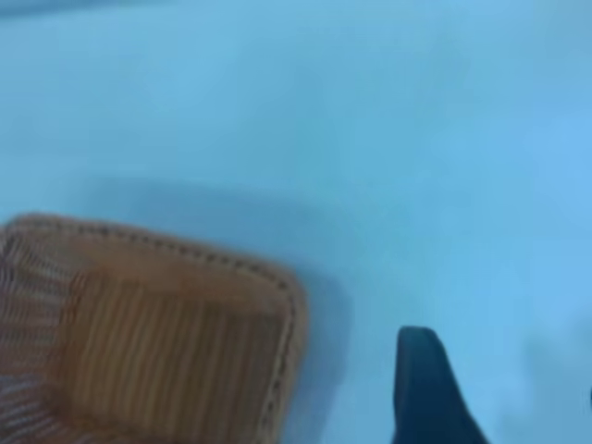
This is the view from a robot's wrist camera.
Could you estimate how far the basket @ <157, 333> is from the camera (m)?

Maybe 0.496 m.

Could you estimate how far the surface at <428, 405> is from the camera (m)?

Maybe 0.093 m.

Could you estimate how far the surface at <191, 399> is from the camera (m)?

Maybe 0.470 m.

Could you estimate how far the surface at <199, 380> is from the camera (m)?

Maybe 0.471 m.

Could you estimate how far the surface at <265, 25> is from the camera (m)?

Maybe 0.534 m.

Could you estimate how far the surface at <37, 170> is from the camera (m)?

Maybe 0.609 m.

